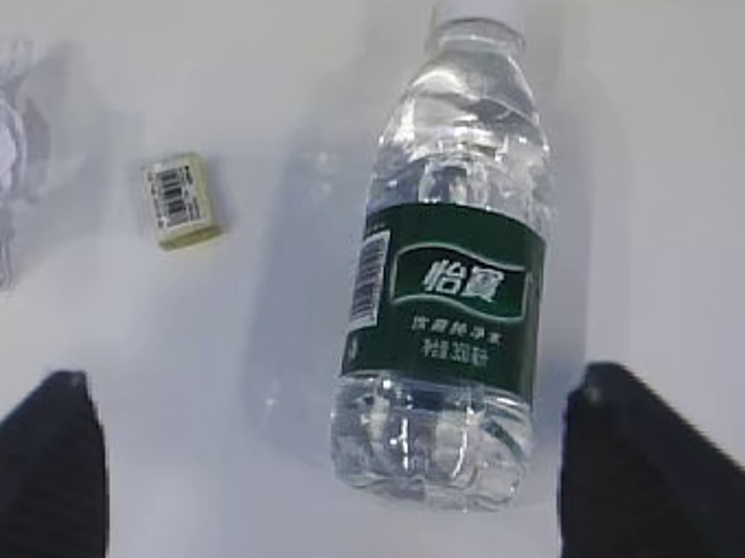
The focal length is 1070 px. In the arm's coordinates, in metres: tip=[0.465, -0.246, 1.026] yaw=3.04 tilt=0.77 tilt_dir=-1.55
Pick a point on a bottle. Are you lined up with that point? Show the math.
Bottle: at (430, 423)
Spot straight below the gripper: (399, 493)
Gap right in the picture ~ 0.010 m
Gap up in the picture ~ 0.018 m
Picture right, in the arm's axes = (cos(yaw), sin(yaw)) = (cos(3.04), sin(3.04)) = (-0.995, 0.101)
Picture up, in the arm's axes = (-sin(yaw), cos(yaw)) = (-0.101, -0.995)
Move = gap right * picture right + gap up * picture up = 0.010 * (-0.995, 0.101) + 0.018 * (-0.101, -0.995) = (-0.012, -0.017) m
Target = tip + move = (0.465, -0.246) + (-0.012, -0.017) = (0.453, -0.263) m
Length of the move = sqrt((-0.012)**2 + (-0.017)**2) = 0.021 m
Lined up (within 0.02 m)? 0.021 >= 0.02, so no
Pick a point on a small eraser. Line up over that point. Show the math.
Small eraser: at (178, 182)
Spot straight below the gripper: (399, 493)
Gap right in the picture ~ -0.079 m
Gap up in the picture ~ 0.112 m
Picture right, in the arm's axes = (cos(yaw), sin(yaw)) = (cos(3.04), sin(3.04)) = (-0.995, 0.101)
Picture up, in the arm's axes = (-sin(yaw), cos(yaw)) = (-0.101, -0.995)
Move = gap right * picture right + gap up * picture up = -0.079 * (-0.995, 0.101) + 0.112 * (-0.101, -0.995) = (0.067, -0.119) m
Target = tip + move = (0.465, -0.246) + (0.067, -0.119) = (0.532, -0.365) m
Length of the move = sqrt(0.067**2 + (-0.119)**2) = 0.137 m
Lined up before moving (within 0.02 m)? 0.137 >= 0.02, so no
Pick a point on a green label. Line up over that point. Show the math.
Green label: at (445, 307)
Spot straight below the gripper: (399, 493)
Gap right in the picture ~ 0.016 m
Gap up in the picture ~ 0.051 m
Picture right, in the arm's axes = (cos(yaw), sin(yaw)) = (cos(3.04), sin(3.04)) = (-0.995, 0.101)
Picture up, in the arm's axes = (-sin(yaw), cos(yaw)) = (-0.101, -0.995)
Move = gap right * picture right + gap up * picture up = 0.016 * (-0.995, 0.101) + 0.051 * (-0.101, -0.995) = (-0.021, -0.049) m
Target = tip + move = (0.465, -0.246) + (-0.021, -0.049) = (0.444, -0.295) m
Length of the move = sqrt((-0.021)**2 + (-0.049)**2) = 0.053 m
Lined up before moving (within 0.02 m)? 0.053 >= 0.02, so no
